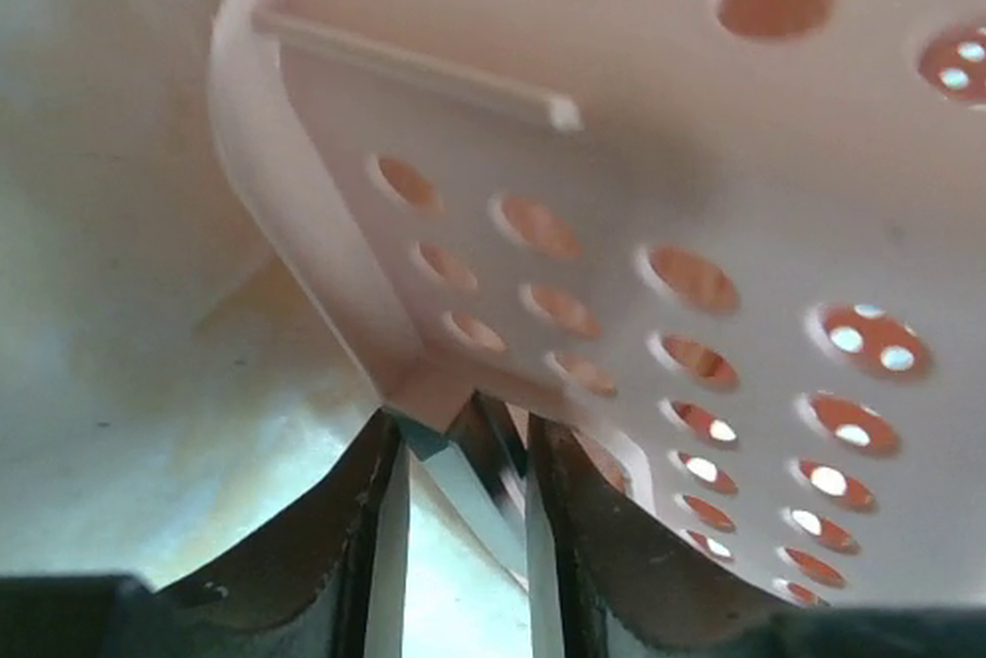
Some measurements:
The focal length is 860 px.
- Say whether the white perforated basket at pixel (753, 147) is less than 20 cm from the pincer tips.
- yep
